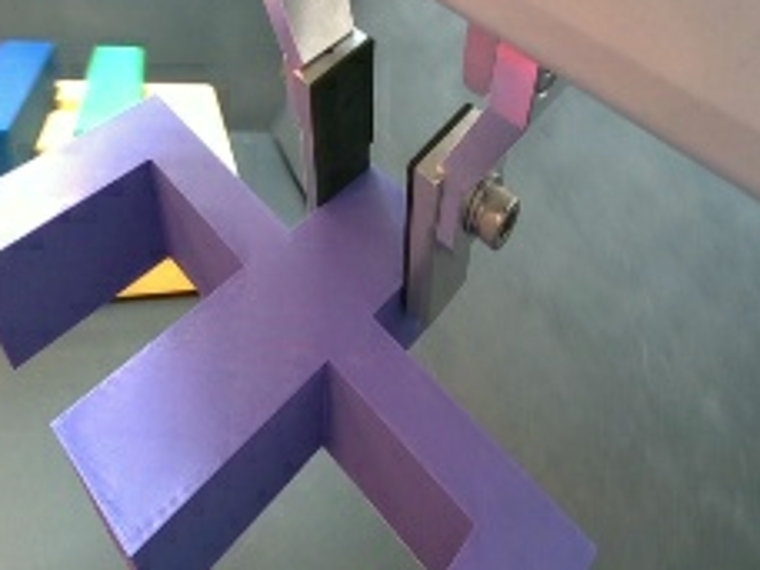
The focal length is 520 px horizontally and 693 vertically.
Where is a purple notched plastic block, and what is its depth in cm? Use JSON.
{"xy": [291, 348], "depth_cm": 12.5}
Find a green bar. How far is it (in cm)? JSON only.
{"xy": [115, 75], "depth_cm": 39.7}
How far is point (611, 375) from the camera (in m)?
0.220
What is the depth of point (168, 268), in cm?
34.4
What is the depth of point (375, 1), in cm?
53.7
